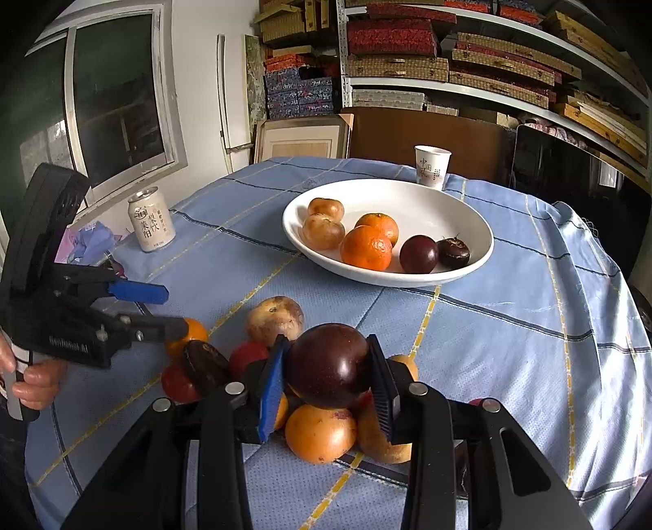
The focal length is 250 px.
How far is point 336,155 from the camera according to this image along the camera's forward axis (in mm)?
1252

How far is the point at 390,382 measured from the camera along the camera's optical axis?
0.08 meters

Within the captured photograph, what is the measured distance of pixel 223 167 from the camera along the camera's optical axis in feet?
4.52

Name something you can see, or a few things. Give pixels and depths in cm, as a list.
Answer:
- dark plum (327,365): 9.4 cm

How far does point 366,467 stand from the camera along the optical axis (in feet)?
0.38

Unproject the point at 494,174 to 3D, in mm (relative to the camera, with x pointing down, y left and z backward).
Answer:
(-507, -816, -954)

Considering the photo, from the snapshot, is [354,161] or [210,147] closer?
[354,161]

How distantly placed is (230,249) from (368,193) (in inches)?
8.87

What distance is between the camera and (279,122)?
1332 millimetres

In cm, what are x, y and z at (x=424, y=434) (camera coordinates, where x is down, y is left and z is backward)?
(4.2, -2.6, -5.4)

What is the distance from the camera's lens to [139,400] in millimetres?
141

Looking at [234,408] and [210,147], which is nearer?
[234,408]

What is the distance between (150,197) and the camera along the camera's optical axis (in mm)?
283

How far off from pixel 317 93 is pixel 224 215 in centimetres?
132.2

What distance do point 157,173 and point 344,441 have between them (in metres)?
1.48

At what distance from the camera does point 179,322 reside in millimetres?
152

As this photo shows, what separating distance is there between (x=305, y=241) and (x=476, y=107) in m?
1.33

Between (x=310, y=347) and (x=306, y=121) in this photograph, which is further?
(x=306, y=121)
